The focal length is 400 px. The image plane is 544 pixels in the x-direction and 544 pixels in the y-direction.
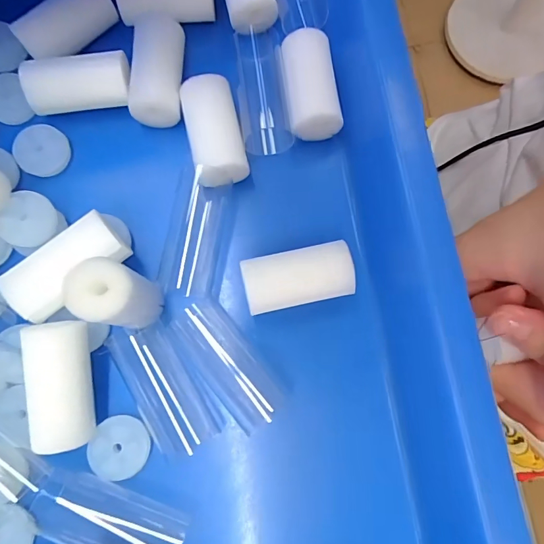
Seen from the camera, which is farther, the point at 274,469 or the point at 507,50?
the point at 507,50

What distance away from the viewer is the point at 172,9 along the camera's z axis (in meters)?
0.176

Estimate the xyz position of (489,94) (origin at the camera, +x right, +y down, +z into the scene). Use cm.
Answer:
(61.9, -50.5, 114.7)

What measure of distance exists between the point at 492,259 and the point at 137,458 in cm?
16.5

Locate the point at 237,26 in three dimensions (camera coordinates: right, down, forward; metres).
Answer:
(-0.015, -0.109, 0.179)

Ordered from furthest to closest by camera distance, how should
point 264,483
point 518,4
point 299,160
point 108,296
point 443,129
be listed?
point 518,4
point 443,129
point 299,160
point 264,483
point 108,296

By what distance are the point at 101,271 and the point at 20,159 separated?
8.1cm

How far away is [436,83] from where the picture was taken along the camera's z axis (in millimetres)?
1142

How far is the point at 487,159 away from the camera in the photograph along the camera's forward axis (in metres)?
0.385

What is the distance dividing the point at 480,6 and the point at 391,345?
48.58 inches

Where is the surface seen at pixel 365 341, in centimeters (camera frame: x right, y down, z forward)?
(3.8, 2.8, 16.5)

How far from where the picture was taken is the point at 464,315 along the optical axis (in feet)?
0.524

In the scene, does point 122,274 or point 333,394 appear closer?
point 122,274

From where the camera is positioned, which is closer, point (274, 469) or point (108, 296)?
point (108, 296)

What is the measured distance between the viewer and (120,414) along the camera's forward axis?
0.488ft

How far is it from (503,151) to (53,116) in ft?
1.216

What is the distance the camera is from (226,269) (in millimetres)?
168

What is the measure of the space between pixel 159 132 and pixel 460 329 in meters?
0.150

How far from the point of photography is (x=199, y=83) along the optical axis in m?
0.161

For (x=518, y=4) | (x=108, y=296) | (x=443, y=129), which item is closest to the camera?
(x=108, y=296)

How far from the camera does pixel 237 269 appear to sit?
0.169 metres

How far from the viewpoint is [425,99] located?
1.159m

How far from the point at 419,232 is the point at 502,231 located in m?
0.041
